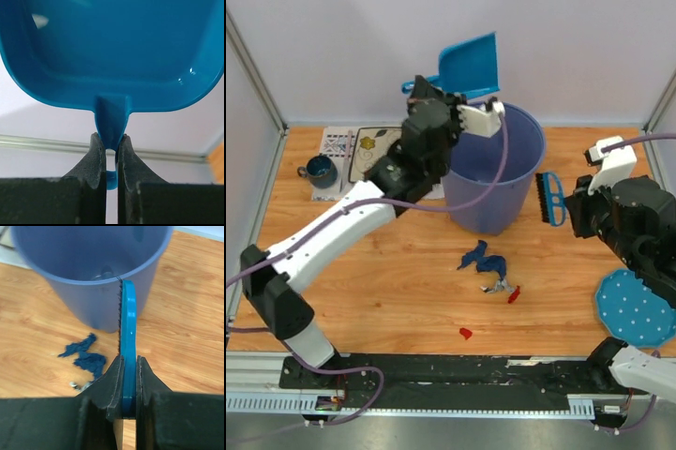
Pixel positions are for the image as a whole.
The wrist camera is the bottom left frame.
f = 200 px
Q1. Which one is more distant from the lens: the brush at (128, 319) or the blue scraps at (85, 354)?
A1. The blue scraps

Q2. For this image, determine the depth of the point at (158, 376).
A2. Approx. 48.6 centimeters

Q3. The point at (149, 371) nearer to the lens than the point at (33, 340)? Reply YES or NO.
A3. YES

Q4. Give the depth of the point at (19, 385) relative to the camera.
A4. Approx. 50.8 centimeters

